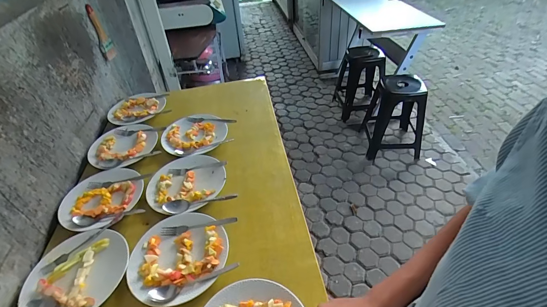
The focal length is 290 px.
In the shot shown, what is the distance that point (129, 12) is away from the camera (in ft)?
3.958

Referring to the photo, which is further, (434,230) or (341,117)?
(341,117)

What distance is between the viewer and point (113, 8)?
45.71 inches

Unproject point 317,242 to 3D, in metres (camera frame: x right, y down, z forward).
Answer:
(0.229, 0.461, 1.493)

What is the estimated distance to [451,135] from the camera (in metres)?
2.482

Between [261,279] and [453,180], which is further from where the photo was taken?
[453,180]

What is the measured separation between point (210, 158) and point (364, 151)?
4.812 ft

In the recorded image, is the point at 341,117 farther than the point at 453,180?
Yes

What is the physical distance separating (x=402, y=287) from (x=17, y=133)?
824 mm

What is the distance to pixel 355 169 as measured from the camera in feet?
6.230

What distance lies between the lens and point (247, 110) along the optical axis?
40.56 inches

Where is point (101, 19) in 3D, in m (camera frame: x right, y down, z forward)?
(-0.693, -0.542, 1.170)

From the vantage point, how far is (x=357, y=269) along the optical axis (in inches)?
54.50

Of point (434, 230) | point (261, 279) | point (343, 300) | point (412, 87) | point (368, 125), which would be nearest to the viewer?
point (343, 300)

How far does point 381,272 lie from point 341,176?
0.646m

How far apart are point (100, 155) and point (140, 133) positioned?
0.132 meters

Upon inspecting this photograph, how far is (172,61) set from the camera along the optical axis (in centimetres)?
153.7

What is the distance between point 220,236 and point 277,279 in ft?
0.489

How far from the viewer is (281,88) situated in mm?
2774

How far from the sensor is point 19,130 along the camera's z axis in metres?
0.660

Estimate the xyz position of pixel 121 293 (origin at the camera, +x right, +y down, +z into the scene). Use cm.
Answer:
(-29.4, 27.1, 56.2)

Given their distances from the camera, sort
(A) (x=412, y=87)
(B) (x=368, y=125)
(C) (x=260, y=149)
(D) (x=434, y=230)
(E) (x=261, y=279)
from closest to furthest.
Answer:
(E) (x=261, y=279) → (C) (x=260, y=149) → (D) (x=434, y=230) → (A) (x=412, y=87) → (B) (x=368, y=125)

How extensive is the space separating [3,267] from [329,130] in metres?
1.977
